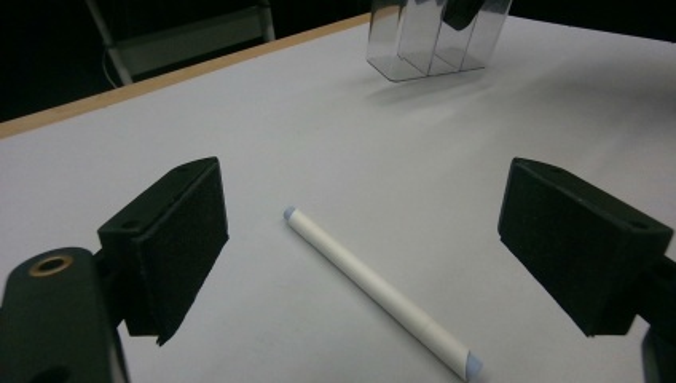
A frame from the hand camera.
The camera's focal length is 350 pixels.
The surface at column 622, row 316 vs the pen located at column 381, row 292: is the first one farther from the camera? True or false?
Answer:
false
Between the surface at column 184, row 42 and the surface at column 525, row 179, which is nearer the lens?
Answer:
the surface at column 525, row 179
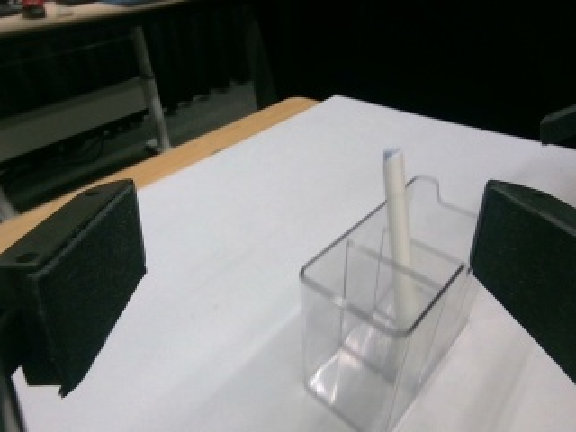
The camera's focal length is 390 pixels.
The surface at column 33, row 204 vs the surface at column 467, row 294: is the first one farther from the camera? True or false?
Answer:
true
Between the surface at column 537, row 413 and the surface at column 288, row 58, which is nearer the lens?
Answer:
the surface at column 537, row 413
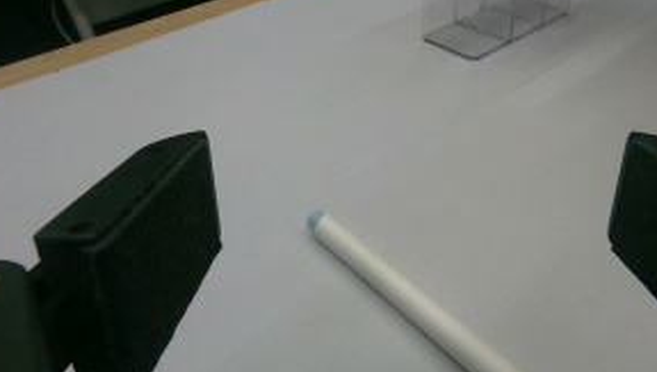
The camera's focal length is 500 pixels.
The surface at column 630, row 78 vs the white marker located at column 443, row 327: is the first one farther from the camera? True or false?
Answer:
true
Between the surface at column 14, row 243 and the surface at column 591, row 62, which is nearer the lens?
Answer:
the surface at column 14, row 243
